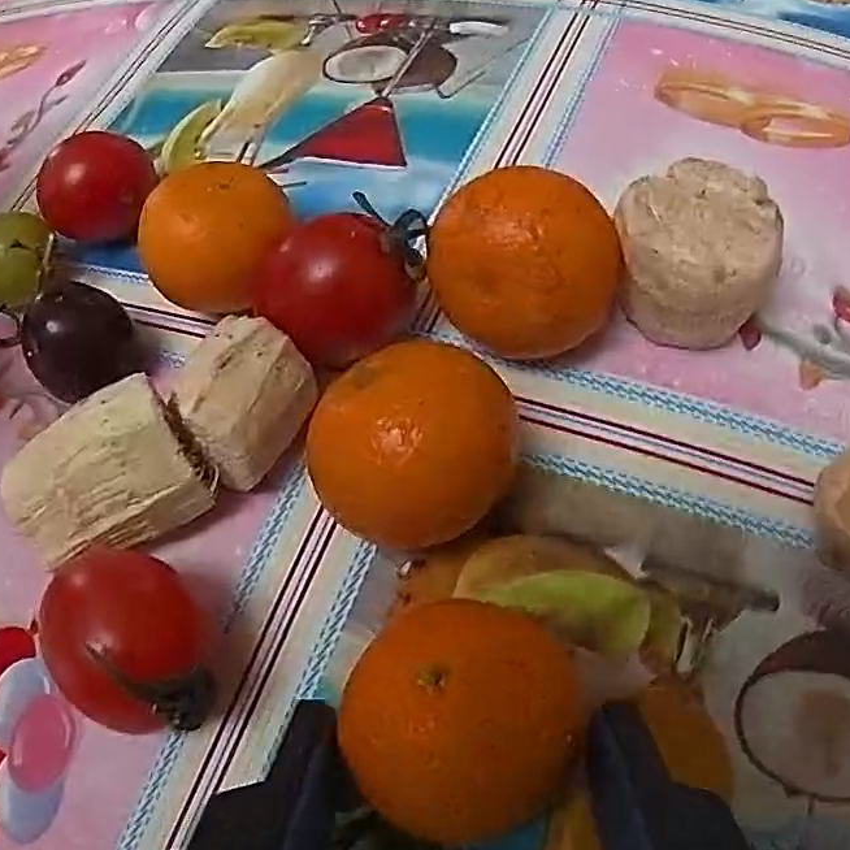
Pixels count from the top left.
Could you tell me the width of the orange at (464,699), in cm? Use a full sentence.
The real-world width of the orange at (464,699) is close to 3.4 cm.
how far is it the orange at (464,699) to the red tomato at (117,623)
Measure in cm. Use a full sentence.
The red tomato at (117,623) lies at a distance from the orange at (464,699) of about 5.5 cm.
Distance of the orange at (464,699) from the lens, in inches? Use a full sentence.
Measured from the camera, the orange at (464,699) is 4.0 in away.
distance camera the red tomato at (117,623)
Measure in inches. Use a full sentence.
In this image, the depth of the red tomato at (117,623) is roughly 4.5 in.
